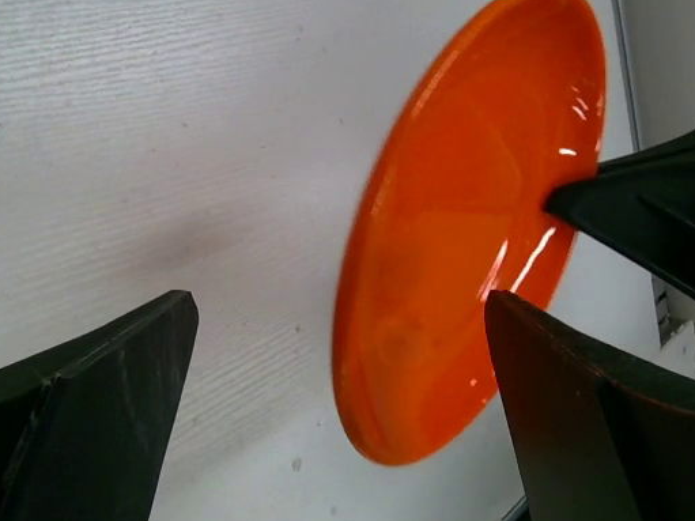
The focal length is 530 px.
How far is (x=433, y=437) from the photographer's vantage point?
17.4 cm

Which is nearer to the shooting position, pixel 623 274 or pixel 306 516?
pixel 306 516

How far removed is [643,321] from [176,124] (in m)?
0.540

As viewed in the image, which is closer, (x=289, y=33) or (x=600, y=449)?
(x=600, y=449)

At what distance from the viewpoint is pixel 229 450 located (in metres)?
0.299

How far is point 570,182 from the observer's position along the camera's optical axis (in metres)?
0.208

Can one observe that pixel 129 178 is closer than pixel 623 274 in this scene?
Yes

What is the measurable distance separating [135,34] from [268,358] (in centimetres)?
18.5

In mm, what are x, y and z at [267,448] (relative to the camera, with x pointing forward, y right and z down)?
(313, -47, 109)

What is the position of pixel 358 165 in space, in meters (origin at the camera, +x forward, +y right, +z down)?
(0.341, 0.007, -0.061)

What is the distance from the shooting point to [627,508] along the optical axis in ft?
0.239

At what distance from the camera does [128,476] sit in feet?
0.361

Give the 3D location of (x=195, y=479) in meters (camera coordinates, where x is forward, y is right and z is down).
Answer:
(0.289, -0.081, 0.117)

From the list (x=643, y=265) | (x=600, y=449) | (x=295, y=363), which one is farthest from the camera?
(x=295, y=363)

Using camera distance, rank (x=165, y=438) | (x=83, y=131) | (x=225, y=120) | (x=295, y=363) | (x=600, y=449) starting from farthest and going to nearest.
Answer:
(x=295, y=363)
(x=225, y=120)
(x=83, y=131)
(x=165, y=438)
(x=600, y=449)

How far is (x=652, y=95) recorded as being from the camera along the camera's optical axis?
1.870ft

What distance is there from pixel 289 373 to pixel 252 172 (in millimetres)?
120

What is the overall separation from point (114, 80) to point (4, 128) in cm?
5.3

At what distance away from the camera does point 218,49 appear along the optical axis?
28.2 centimetres

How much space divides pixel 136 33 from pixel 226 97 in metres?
0.053

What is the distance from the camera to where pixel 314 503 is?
0.336 meters

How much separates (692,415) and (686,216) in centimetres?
18.0

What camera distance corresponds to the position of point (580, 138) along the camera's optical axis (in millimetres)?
196
